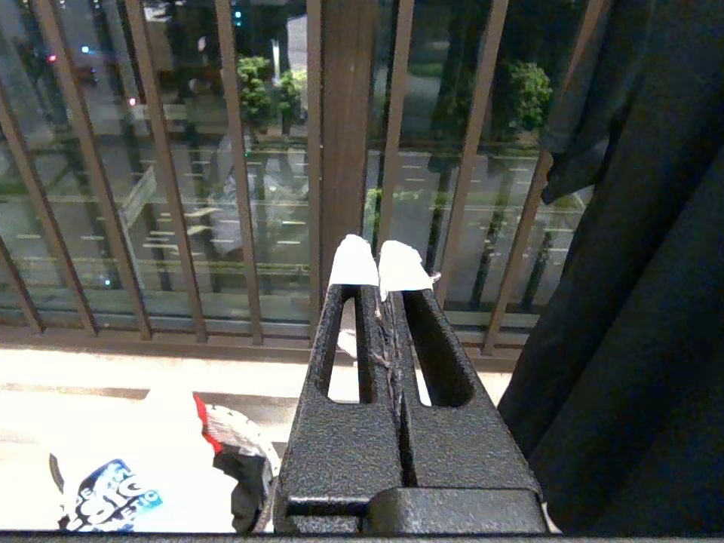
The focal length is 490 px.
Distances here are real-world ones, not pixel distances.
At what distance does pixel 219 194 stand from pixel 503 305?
0.62 metres

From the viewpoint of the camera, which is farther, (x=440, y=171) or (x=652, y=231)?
(x=440, y=171)

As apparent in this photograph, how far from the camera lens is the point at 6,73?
73.1cm

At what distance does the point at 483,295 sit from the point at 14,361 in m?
1.07

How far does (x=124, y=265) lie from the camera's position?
3.231 ft

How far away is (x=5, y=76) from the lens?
2.410ft

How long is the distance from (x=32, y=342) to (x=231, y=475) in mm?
636

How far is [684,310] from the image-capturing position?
0.39 m

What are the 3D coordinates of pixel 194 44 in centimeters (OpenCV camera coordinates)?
(-25.2, -33.9, 71.4)

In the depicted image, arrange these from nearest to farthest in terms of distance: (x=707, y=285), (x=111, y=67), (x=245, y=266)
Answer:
(x=707, y=285)
(x=111, y=67)
(x=245, y=266)

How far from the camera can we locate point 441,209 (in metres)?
0.91

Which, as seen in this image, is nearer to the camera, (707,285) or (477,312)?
(707,285)

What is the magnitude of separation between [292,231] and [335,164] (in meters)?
0.18

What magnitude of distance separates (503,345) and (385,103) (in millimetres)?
628

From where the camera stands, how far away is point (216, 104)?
30.59 inches

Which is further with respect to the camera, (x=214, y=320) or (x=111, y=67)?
(x=214, y=320)

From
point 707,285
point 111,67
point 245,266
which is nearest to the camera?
point 707,285

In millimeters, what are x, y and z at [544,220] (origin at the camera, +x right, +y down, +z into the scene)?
(336, -95, 928)

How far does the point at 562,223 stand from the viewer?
938mm

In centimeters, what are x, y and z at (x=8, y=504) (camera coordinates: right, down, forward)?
(-84.4, 55.7, 110.3)

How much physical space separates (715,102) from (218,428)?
87.7cm

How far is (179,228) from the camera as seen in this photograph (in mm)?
931

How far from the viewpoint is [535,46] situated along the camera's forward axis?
0.72 meters
